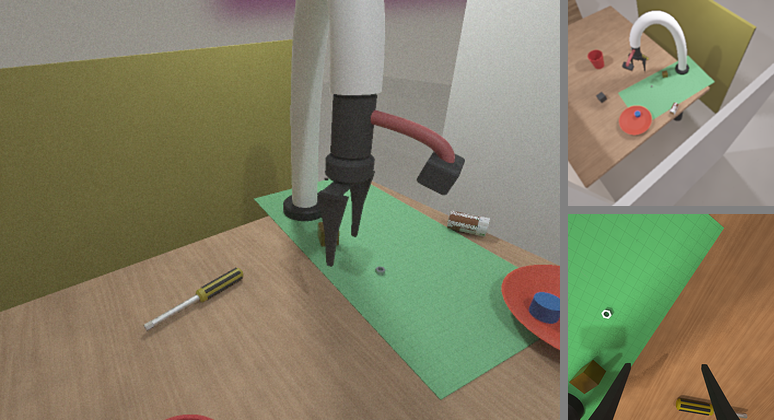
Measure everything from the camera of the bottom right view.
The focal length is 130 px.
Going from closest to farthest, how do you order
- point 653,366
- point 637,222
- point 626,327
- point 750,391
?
point 637,222, point 626,327, point 653,366, point 750,391

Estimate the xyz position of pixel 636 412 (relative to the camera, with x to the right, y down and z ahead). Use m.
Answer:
(-0.073, 0.202, 0.281)

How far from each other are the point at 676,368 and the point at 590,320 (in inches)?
6.60

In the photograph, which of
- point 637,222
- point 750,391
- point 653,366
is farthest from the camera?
point 750,391

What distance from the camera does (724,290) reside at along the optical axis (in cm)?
20.7

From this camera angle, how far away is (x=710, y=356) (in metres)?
0.245

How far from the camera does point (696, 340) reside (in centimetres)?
23.3

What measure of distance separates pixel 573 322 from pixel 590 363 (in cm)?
7.2

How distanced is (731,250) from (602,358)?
0.266 meters

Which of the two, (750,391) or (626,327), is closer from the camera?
(626,327)

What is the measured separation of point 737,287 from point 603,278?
19.7 cm

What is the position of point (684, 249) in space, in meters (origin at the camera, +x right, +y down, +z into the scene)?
(0.019, -0.091, 0.184)

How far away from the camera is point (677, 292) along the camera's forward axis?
0.663 feet

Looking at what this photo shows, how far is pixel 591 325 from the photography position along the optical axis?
0.696ft

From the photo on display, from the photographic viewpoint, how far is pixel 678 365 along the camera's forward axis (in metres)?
0.247

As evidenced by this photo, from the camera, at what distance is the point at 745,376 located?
0.264 metres

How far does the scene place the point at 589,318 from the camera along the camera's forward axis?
208 millimetres

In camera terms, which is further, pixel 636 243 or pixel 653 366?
pixel 653 366

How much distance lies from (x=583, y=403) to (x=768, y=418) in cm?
40.5

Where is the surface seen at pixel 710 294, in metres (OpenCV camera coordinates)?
(0.061, -0.034, 0.207)

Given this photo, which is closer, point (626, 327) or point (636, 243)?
point (636, 243)

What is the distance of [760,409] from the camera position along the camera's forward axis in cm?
29.7

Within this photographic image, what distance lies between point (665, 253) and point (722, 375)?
23.8 centimetres
